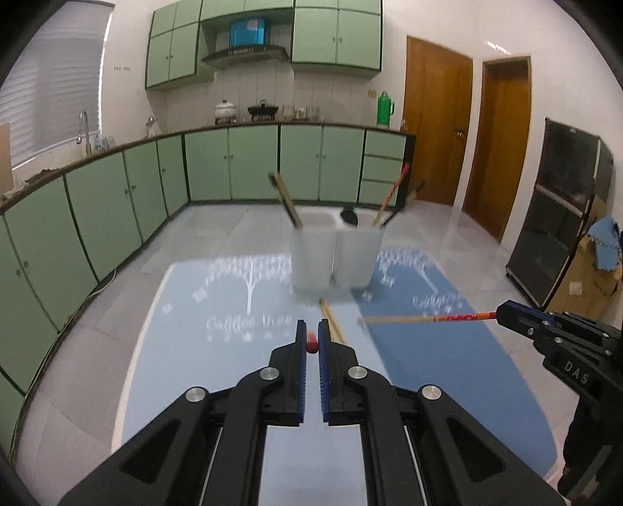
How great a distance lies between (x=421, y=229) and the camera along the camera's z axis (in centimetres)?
190.6

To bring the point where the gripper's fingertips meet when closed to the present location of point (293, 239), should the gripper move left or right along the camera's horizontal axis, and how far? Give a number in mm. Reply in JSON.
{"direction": "left", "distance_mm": 27}

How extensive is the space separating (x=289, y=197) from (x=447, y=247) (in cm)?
176.6

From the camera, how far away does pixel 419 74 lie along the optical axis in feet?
5.846

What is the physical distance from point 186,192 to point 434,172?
9.097ft

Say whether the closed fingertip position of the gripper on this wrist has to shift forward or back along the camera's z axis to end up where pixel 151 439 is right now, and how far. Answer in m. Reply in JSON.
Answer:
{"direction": "back", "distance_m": 0.089}

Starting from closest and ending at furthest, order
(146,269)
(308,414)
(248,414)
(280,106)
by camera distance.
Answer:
1. (248,414)
2. (308,414)
3. (146,269)
4. (280,106)

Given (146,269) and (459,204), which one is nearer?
(146,269)

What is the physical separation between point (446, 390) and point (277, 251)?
4.360 feet

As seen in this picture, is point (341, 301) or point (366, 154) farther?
point (366, 154)

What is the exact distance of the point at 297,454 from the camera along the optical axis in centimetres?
18.9

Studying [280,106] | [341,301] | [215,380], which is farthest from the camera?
[280,106]

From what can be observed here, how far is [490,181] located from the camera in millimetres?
2092

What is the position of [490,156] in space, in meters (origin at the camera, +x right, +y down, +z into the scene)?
(2.119, -1.282, 2.020)

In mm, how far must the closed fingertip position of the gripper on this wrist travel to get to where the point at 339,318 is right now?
239

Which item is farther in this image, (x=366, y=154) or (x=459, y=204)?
(x=459, y=204)

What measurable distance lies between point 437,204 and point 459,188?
398 millimetres

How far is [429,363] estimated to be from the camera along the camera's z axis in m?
0.288

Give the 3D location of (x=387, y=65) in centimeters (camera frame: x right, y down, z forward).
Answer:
(80.4, -210.6, 177.4)

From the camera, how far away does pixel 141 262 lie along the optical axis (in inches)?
51.88

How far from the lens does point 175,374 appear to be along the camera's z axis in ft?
0.831

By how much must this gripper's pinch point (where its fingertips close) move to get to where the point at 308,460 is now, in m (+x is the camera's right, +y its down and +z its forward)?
(-0.002, 0.167, 0.053)

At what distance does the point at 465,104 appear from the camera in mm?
1901

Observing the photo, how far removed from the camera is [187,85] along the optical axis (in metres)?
1.834

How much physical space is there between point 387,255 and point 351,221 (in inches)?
6.54

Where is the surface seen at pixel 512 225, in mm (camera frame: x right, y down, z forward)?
(1892, -369, 1633)

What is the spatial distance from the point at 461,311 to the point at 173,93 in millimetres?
3201
